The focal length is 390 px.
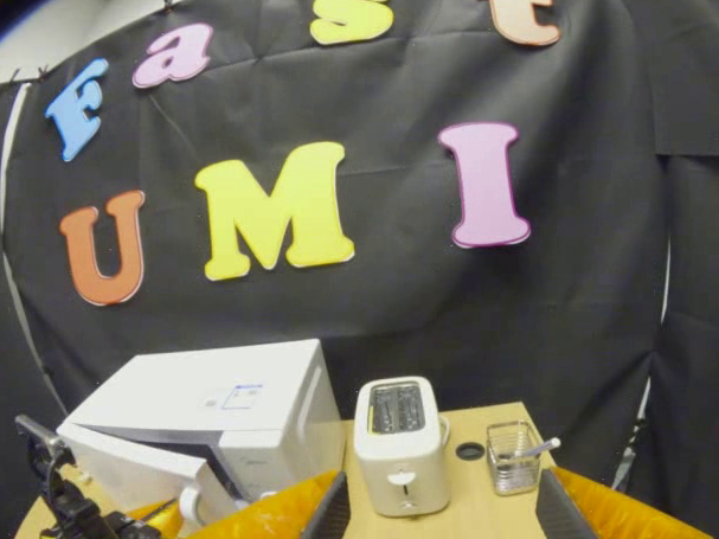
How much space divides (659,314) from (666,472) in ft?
1.67

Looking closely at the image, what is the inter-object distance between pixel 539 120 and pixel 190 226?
825mm

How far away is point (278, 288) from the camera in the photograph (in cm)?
86.0

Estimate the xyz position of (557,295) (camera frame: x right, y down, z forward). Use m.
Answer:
(0.449, 0.057, 0.781)

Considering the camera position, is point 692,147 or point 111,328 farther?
point 111,328

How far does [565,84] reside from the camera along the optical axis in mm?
664

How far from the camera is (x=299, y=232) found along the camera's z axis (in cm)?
84.0

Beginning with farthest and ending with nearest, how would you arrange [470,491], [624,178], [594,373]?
[594,373] → [624,178] → [470,491]

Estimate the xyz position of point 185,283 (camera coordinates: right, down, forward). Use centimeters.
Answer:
(-43.0, 2.3, 86.6)

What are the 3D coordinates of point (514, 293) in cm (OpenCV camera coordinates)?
(34.4, 5.4, 79.3)

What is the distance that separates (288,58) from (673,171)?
0.92 meters

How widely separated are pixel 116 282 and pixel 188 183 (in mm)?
351

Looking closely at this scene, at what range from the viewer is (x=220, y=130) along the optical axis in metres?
0.81

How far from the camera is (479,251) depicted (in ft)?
2.58

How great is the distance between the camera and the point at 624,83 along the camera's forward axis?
627 mm

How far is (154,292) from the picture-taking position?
0.87 meters

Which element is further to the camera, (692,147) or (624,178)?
(624,178)

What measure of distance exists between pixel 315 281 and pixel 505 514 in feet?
2.13

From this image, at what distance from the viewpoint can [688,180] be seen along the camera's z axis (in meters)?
0.56

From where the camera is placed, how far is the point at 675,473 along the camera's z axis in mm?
584

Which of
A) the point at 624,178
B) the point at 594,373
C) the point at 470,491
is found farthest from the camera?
the point at 594,373

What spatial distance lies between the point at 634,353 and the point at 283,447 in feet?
2.87

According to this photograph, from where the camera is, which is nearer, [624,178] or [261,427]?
[261,427]
